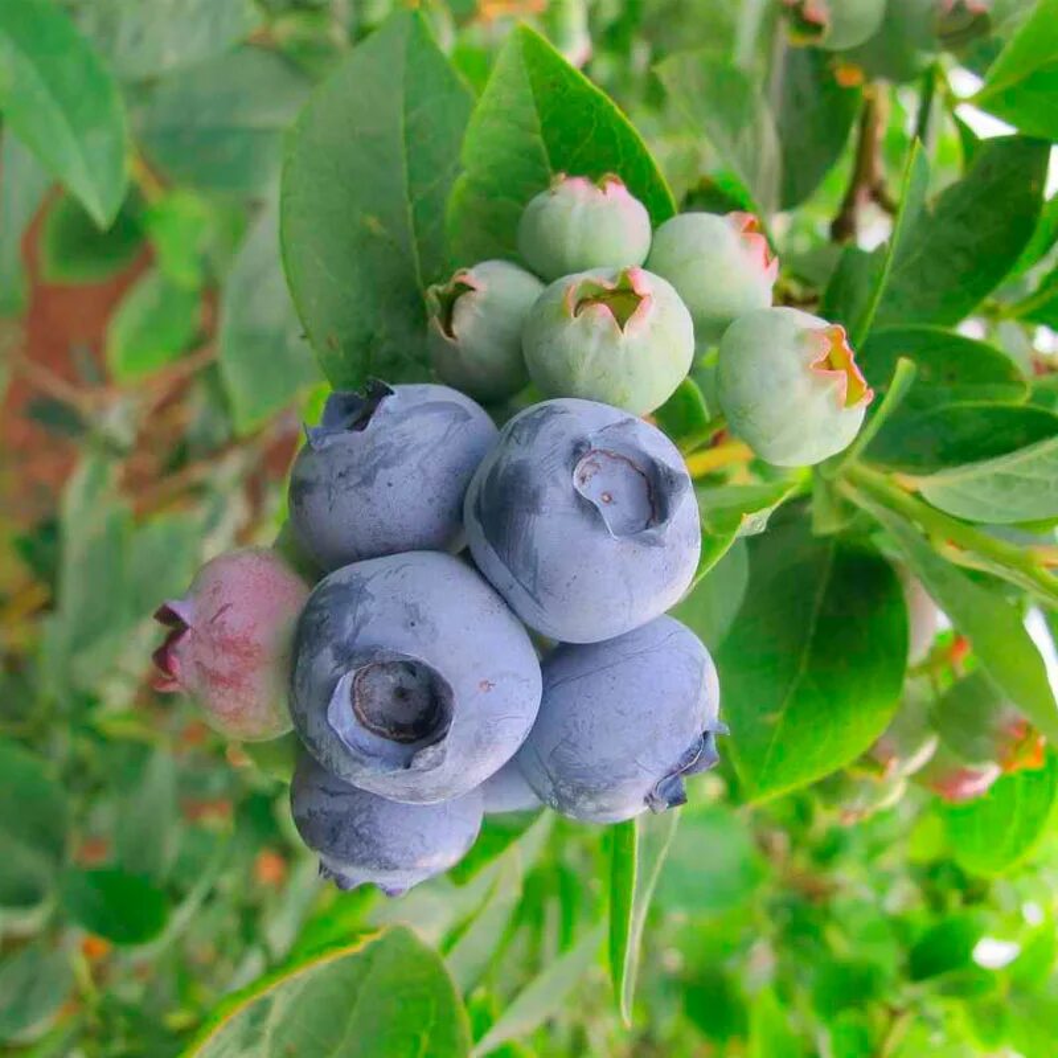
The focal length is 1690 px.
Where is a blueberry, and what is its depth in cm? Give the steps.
Location: (413, 676)
Endpoints: (323, 581), (497, 769)
Size in pixels = sqrt((497 - 323)^2 + (769 - 581)^2) = 256 px
Actual size ≈ 1.6 cm
Depth = focal length * actual size / size in pixels = 1690 * 1.6 / 256 = 10.6 cm
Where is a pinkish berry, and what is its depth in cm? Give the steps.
Location: (234, 642)
Endpoints: (226, 734), (242, 549)
Size in pixels = sqrt((242 - 226)^2 + (734 - 549)^2) = 186 px
Actual size ≈ 1.3 cm
Depth = focal length * actual size / size in pixels = 1690 * 1.3 / 186 = 11.8 cm
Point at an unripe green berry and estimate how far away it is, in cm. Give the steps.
Location: (610, 339)
Endpoints: (523, 333), (693, 344)
Size in pixels = sqrt((693 - 523)^2 + (344 - 333)^2) = 170 px
Actual size ≈ 1.2 cm
Depth = focal length * actual size / size in pixels = 1690 * 1.2 / 170 = 11.9 cm
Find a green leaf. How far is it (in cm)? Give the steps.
Location: (372, 204)
Endpoints: (348, 386), (398, 13)
Size in pixels = sqrt((398 - 348)^2 + (386 - 13)^2) = 376 px
Actual size ≈ 3.2 cm
Depth = focal length * actual size / size in pixels = 1690 * 3.2 / 376 = 14.4 cm
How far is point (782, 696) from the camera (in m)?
0.16
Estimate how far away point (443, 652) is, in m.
0.10
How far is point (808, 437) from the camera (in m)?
0.12
